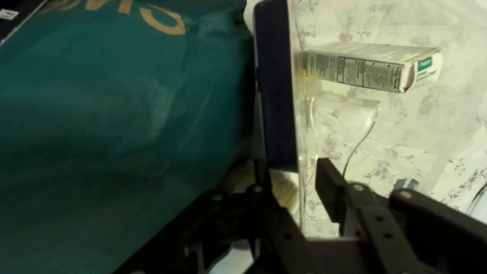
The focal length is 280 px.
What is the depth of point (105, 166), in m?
0.111
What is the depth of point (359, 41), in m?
0.422
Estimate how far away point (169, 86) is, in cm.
12.6
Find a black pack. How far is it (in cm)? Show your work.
Position in the image: (276, 83)
Edge pixels: (256, 87), (292, 85)
Size in the image = √((292 - 256)² + (87 - 85)²) = 36 px
True size ≈ 2.0 cm
Distance from the camera = focal length · true size / size in the image = 280 · 2.0 / 36 = 15.6 cm
